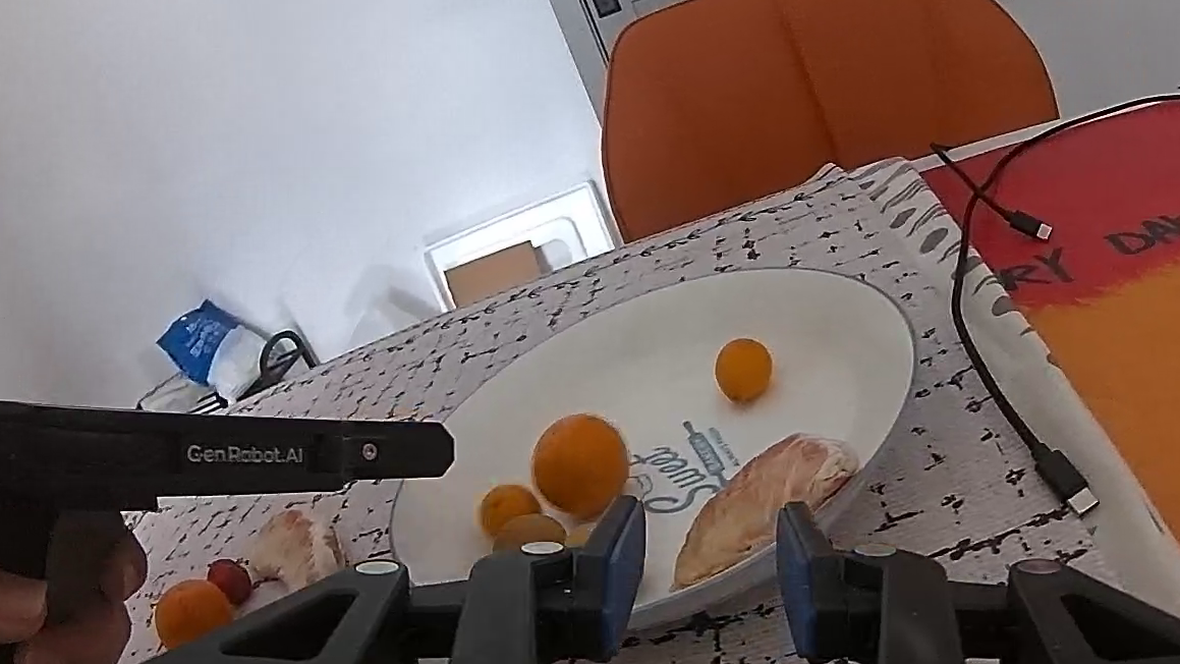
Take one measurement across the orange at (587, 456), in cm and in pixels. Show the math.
Physical size ~ 3.7 cm
Endpoints: (546, 500), (614, 428)
Apparent size = sqrt((614 - 546)**2 + (500 - 428)**2) = 99 px
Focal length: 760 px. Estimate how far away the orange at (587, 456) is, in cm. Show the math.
Distance = focal length * physical size / apparent size = 760 * 3.7 / 99 = 28.4 cm
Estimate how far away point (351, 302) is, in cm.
188.6
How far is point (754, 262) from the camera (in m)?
0.447
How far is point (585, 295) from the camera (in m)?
0.500
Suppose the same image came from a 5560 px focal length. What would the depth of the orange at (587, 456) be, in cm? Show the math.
Distance = focal length * physical size / apparent size = 5560 * 3.7 / 99 = 207.8 cm
